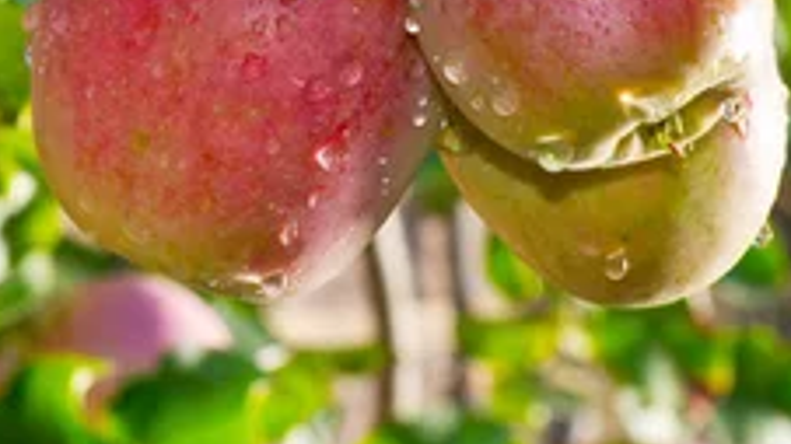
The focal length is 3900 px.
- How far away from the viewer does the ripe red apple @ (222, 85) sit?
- 62.5 centimetres
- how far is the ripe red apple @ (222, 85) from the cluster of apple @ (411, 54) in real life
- 3.3 centimetres
